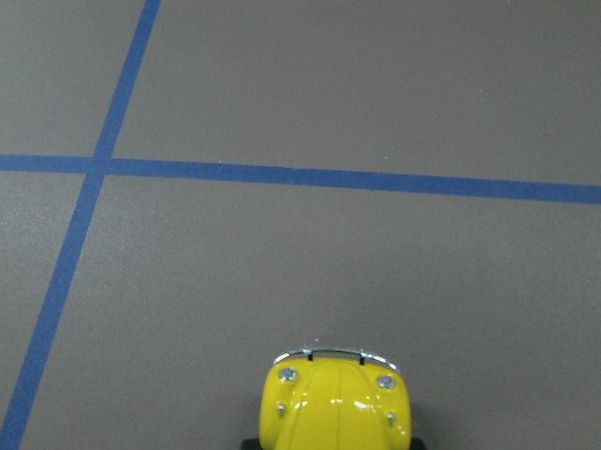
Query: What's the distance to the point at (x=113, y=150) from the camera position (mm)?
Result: approx. 227 millimeters
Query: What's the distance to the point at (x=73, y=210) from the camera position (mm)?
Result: approx. 214 millimeters
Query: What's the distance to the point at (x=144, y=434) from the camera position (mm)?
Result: approx. 173 millimeters
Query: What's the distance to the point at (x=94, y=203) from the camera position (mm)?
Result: approx. 215 millimeters
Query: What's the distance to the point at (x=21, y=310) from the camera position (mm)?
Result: approx. 195 millimeters
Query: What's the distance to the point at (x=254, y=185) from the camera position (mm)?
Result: approx. 215 millimeters
